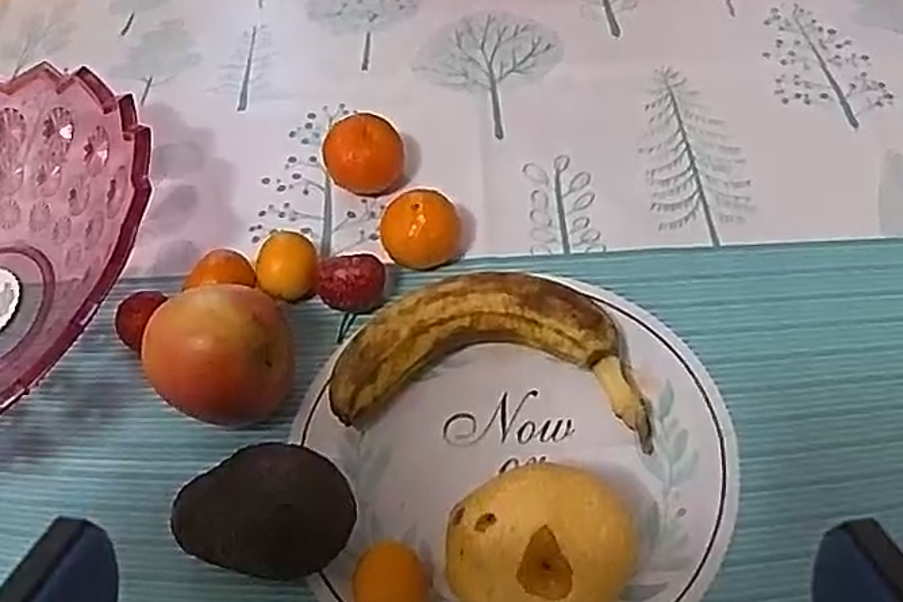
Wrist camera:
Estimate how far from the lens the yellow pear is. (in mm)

about 288 millimeters

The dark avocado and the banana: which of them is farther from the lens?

the banana

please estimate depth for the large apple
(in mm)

about 339 millimeters

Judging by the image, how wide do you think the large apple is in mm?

about 70 millimeters

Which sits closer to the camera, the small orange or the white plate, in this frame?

the small orange

